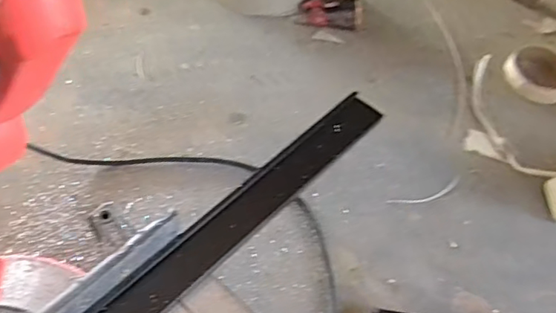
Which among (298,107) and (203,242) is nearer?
(203,242)

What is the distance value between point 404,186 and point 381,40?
0.859 ft

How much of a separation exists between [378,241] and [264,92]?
0.834ft

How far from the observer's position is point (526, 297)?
670mm

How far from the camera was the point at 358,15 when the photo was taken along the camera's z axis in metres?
0.899

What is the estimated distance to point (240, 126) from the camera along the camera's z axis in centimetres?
74.5

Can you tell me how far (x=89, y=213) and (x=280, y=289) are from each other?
0.233m

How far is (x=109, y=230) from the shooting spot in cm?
58.7

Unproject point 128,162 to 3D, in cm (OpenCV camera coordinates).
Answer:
(-18.6, 0.6, 67.0)

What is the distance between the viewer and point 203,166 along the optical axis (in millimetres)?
693

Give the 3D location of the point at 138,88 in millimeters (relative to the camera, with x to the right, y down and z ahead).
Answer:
(-193, -95, 751)

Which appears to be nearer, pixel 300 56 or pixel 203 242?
pixel 203 242

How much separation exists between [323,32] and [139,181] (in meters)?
0.378

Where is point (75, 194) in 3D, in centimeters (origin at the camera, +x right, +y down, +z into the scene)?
(-24.0, 4.4, 62.7)

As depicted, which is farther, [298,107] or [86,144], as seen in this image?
[298,107]

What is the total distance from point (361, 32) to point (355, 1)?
0.158ft

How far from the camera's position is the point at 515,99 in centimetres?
85.7

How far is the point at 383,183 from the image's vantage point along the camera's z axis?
73.6cm

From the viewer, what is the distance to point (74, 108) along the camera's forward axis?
0.707m

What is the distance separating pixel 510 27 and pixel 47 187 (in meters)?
0.747

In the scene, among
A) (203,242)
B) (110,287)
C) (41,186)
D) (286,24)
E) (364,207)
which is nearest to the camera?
(110,287)

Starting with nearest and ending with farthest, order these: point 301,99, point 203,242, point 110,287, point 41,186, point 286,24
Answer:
point 110,287
point 203,242
point 41,186
point 301,99
point 286,24

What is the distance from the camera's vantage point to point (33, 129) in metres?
0.664
